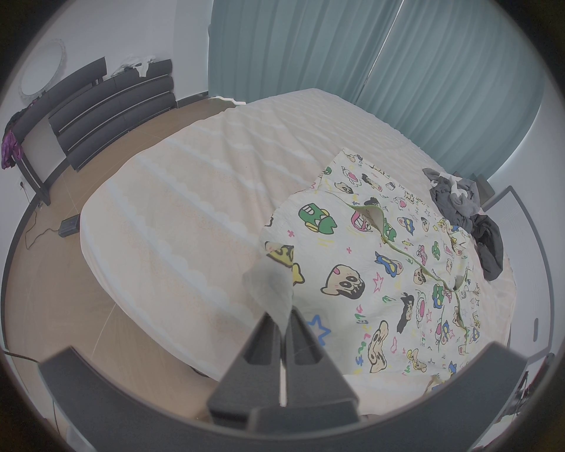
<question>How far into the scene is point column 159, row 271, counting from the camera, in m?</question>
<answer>About 0.137 meters.</answer>
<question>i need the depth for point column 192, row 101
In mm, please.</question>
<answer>About 1300 millimeters.</answer>
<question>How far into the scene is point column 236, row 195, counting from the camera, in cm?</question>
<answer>About 21.3 centimeters.</answer>
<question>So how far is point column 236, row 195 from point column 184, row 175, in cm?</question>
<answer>About 9.9 centimeters.</answer>
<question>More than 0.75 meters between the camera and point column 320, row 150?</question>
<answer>No.</answer>
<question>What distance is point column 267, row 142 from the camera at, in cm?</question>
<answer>About 30.8 centimeters.</answer>
